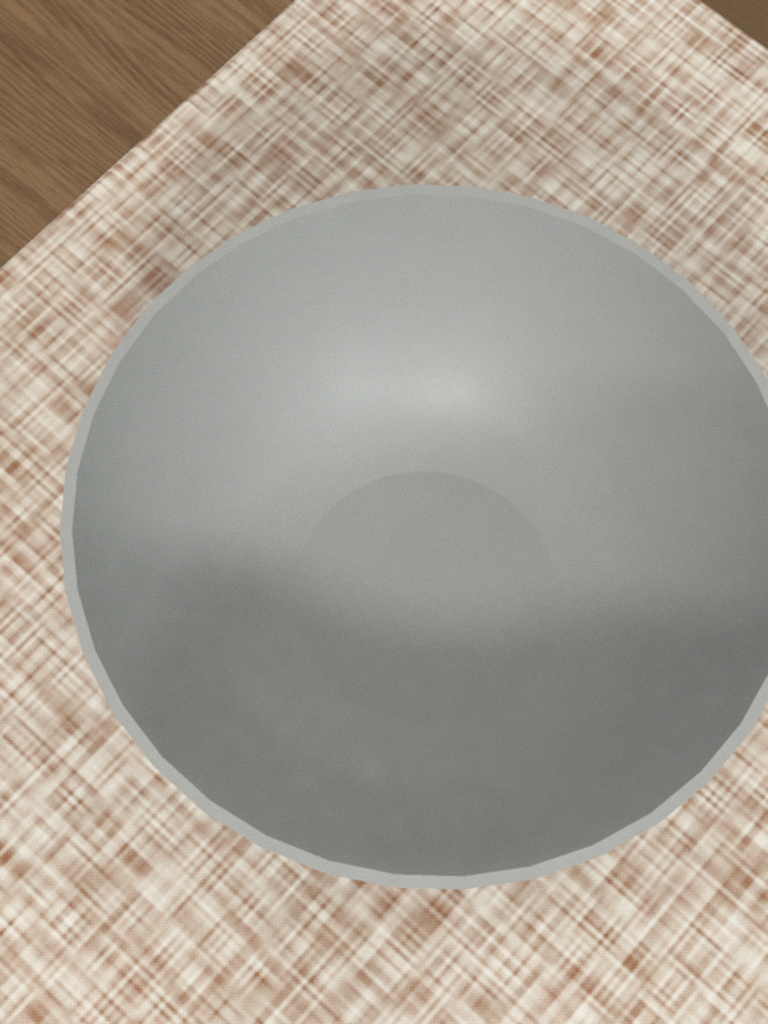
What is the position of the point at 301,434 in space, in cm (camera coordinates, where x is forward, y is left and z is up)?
(51.0, 2.4, 2.2)

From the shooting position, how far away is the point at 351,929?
1.558 ft

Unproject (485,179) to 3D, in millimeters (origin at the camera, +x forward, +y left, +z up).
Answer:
(555, -32, 104)

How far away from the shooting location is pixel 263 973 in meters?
0.47

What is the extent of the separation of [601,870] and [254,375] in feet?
0.55

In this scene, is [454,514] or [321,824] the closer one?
[321,824]

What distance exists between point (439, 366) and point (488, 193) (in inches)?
2.38

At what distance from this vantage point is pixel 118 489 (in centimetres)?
46.5

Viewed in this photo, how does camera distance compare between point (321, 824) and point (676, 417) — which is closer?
point (321, 824)

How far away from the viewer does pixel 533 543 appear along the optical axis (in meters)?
0.51

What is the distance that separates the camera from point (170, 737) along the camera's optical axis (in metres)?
0.44

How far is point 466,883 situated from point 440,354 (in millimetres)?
166

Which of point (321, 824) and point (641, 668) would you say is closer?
point (321, 824)

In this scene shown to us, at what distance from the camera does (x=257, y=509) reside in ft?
1.66

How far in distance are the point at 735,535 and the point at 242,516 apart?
0.14m

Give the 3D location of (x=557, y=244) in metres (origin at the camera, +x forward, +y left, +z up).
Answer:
(0.477, -0.047, 0.072)

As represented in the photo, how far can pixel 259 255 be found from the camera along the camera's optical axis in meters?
0.47

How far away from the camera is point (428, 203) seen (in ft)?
1.55

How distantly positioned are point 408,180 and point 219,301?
0.347 ft

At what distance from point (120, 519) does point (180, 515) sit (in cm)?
2.5

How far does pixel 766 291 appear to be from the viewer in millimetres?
543
